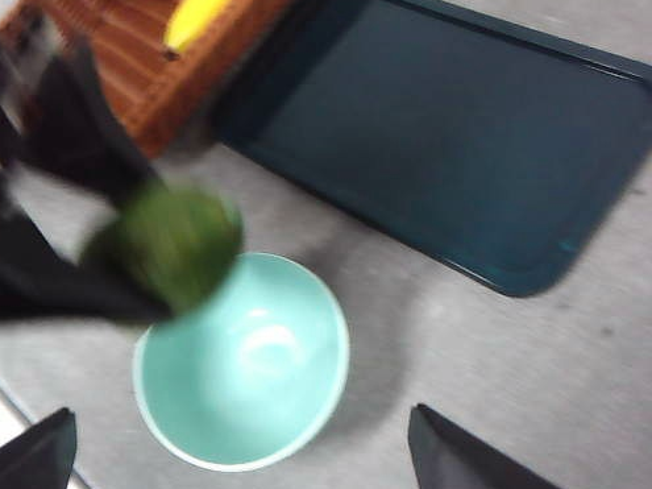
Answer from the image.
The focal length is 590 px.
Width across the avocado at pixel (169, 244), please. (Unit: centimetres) 4.7 centimetres
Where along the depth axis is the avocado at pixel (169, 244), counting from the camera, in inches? About 8.6 inches.
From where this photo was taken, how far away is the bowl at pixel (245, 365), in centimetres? 37.3 centimetres.
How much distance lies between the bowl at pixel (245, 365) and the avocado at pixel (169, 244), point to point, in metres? 0.170 metres or so.
